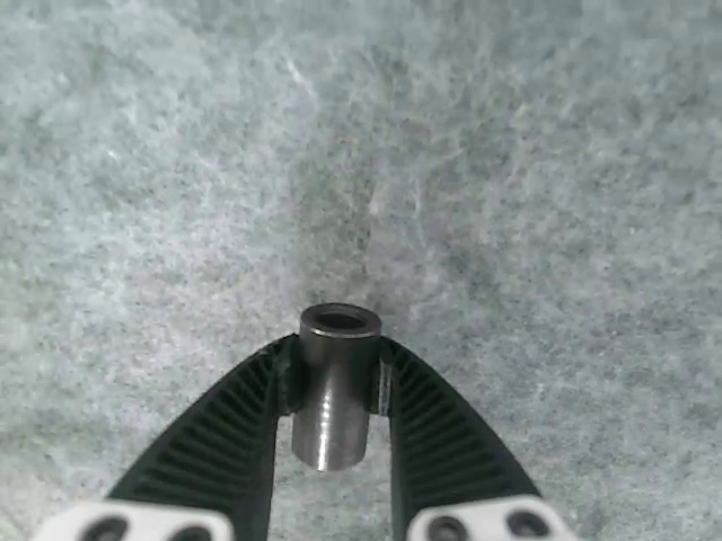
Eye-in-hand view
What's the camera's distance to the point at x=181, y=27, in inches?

4.4 inches

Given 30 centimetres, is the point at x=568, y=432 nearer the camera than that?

Yes

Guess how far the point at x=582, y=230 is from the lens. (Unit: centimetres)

12.5 centimetres

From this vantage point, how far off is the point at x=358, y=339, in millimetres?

112 millimetres

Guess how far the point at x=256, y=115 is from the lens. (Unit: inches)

4.6 inches

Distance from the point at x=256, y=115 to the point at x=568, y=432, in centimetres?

12.0 centimetres

